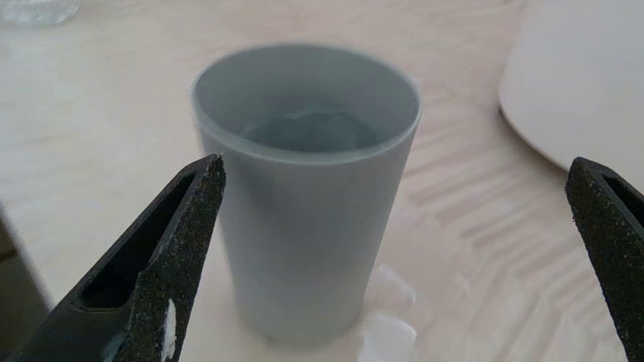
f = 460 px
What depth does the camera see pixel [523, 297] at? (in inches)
In camera coordinates, pixel [523, 297] has a depth of 8.8 in.

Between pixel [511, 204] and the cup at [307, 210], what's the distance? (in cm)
The distance separating pixel [511, 204] and the cup at [307, 210] is roughly 18.8 cm.

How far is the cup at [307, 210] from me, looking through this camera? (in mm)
The camera sees the cup at [307, 210] at a depth of 140 mm.

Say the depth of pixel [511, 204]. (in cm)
Seen from the camera, pixel [511, 204] lies at a depth of 28.1 cm.

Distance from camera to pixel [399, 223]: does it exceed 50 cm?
No

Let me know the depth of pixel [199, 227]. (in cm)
The camera is separated from pixel [199, 227] by 10.4 cm.

